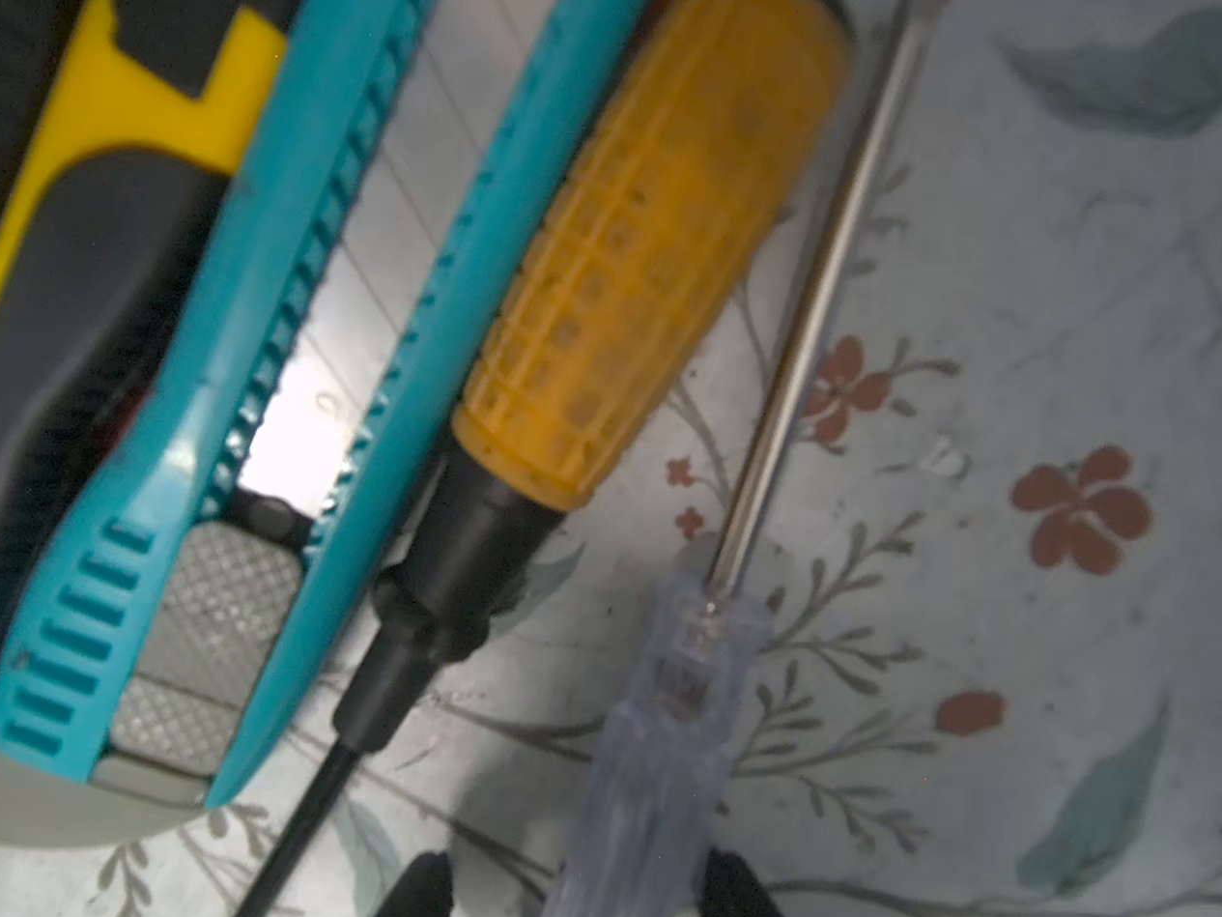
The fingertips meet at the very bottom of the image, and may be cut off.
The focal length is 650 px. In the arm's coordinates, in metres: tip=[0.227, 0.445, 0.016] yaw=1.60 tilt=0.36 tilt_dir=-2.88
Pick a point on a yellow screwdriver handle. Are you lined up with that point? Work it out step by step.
Yellow screwdriver handle: pixel (705, 132)
Going straight down, the gripper lands at: (573, 890)
Offset right in the image: about 0.016 m
Offset up in the image: about 0.090 m
Image right, in the arm's axes = (cos(yaw), sin(yaw)) = (cos(1.60), sin(1.60)) = (-0.029, 1.000)
Image up, in the arm's axes = (-sin(yaw), cos(yaw)) = (-1.000, -0.029)
Move = offset right * image right + offset up * image up = 0.016 * (-0.029, 1.000) + 0.090 * (-1.000, -0.029) = (-0.090, 0.013) m
Target = tip + move = (0.227, 0.445) + (-0.090, 0.013) = (0.137, 0.458) m
Distance to move = sqrt((-0.090)^2 + 0.013^2) = 0.091 m
Lined up (within 0.02 m)? 0.091 >= 0.02, so no
